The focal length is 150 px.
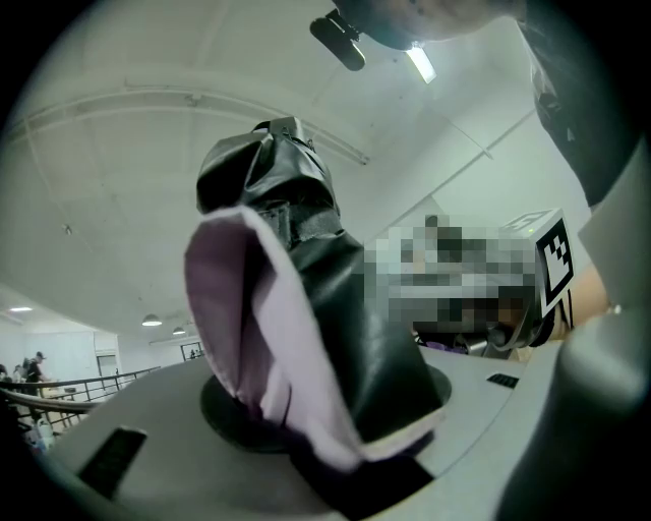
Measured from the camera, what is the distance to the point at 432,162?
6.100 feet

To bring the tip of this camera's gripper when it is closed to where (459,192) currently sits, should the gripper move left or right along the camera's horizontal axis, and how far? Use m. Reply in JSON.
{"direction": "right", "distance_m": 1.915}

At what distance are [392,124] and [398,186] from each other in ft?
3.681

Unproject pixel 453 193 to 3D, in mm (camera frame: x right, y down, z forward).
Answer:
(1867, -986, 1757)

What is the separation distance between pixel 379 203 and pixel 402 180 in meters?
0.557

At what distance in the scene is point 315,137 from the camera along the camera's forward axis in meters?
1.897

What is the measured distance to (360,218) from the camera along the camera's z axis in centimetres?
296.2

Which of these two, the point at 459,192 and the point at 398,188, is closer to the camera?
the point at 459,192

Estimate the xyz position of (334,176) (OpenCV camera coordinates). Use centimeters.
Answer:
(17.8, -173.3, 290.5)

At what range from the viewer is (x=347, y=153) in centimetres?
233.6

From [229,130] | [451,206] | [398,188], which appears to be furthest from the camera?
[398,188]

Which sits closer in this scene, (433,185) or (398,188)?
(433,185)

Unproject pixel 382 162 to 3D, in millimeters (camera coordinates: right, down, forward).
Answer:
(1060, -1824, 2448)

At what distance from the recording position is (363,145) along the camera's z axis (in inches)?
90.08

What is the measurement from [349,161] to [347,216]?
3.606ft

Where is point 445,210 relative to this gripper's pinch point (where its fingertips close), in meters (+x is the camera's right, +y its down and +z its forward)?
(1.783, -0.819, 1.789)

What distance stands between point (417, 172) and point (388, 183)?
0.546m

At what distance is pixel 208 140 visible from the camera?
1.424m

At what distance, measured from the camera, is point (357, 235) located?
120.96 inches

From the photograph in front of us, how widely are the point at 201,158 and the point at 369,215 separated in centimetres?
294.5

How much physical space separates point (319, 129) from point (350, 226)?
6.154ft

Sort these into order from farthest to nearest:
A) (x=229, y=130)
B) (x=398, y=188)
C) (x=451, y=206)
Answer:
(x=398, y=188) > (x=451, y=206) > (x=229, y=130)

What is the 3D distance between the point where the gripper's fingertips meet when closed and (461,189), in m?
2.698

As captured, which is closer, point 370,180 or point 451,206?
point 451,206

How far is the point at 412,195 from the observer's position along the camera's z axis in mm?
2206

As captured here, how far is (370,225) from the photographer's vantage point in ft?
9.305
